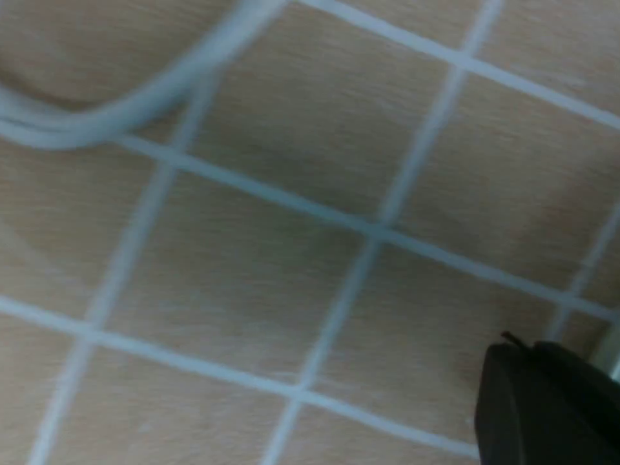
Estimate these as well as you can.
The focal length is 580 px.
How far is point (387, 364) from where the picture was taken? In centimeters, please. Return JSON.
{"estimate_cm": 13.2}
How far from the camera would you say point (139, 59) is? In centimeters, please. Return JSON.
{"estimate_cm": 11.9}
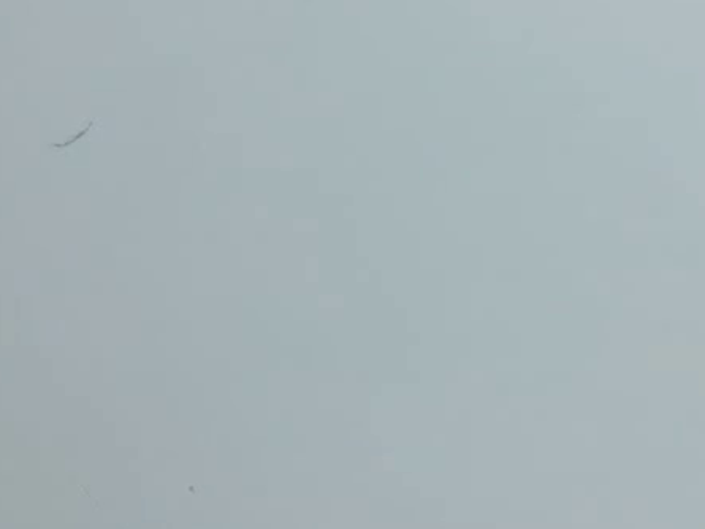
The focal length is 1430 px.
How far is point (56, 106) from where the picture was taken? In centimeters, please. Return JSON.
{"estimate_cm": 76.4}
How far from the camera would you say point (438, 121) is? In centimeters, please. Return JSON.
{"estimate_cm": 73.6}
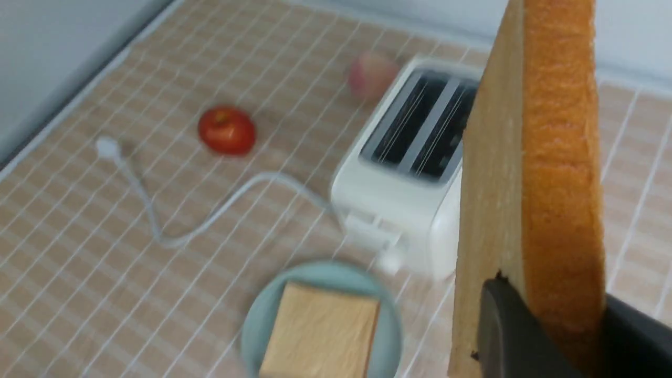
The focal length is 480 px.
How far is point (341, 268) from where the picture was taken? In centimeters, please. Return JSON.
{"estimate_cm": 58.4}
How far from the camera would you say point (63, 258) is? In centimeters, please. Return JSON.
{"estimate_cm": 70.4}
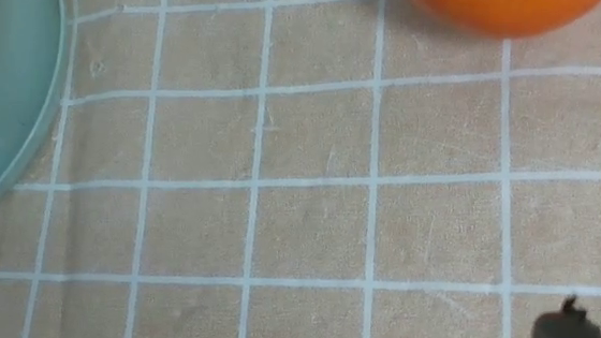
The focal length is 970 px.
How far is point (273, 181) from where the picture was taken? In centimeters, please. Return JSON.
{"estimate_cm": 38.3}
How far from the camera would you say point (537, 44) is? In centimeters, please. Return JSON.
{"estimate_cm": 36.6}
